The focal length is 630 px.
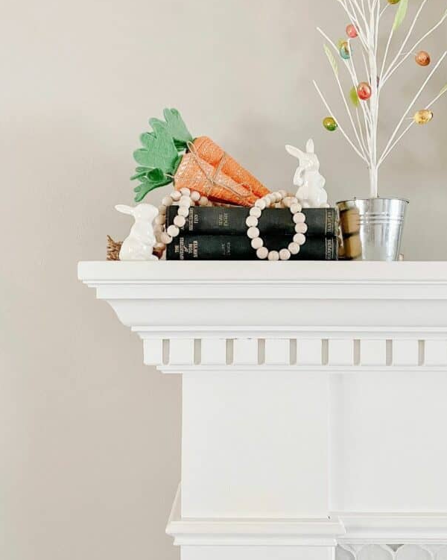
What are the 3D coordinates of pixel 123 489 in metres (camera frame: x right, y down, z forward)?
(-0.17, 0.36, 1.11)

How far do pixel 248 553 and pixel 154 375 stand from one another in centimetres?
43

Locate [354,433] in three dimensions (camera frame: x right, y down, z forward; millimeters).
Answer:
(158, 184, 764)

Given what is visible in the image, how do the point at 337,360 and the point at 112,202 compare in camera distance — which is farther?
the point at 112,202

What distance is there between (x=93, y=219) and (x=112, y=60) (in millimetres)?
281

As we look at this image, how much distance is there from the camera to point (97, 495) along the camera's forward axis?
111 centimetres

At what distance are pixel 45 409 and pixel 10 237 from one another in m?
0.31

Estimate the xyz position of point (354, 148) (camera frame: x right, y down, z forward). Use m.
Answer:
(0.20, -0.20, 0.98)

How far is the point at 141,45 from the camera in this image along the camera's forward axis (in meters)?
1.10

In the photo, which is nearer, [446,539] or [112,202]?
[446,539]

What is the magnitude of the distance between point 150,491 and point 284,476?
1.41 ft

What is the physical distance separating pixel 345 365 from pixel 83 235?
22.3 inches

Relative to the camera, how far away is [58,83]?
1.11 m

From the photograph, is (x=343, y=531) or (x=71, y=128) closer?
(x=343, y=531)

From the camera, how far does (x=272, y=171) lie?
3.54 feet

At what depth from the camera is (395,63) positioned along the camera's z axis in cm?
107

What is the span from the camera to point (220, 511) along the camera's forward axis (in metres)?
0.74

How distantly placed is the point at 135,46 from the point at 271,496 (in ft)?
2.56

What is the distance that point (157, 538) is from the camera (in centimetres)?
110

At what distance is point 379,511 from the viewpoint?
0.76 meters

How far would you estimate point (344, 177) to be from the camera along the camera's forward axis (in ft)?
3.51
